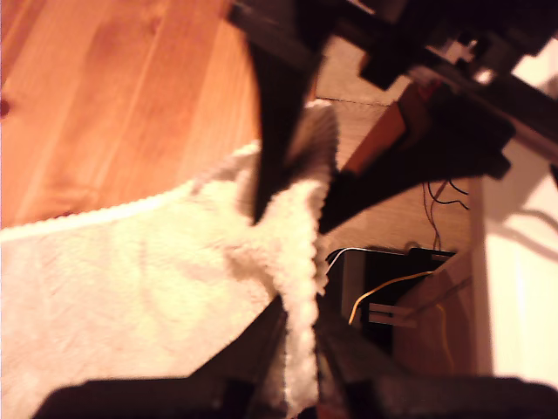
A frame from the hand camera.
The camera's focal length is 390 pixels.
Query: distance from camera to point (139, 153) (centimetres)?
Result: That's 28.1 centimetres.
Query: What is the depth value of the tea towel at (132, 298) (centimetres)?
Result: Close to 23.4 centimetres.
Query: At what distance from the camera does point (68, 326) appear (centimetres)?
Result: About 22.9 centimetres.
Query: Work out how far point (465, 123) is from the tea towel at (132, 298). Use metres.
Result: The distance is about 0.201 metres.
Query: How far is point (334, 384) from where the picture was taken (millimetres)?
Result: I'd say 85 millimetres.
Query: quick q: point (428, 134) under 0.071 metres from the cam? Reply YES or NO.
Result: NO.
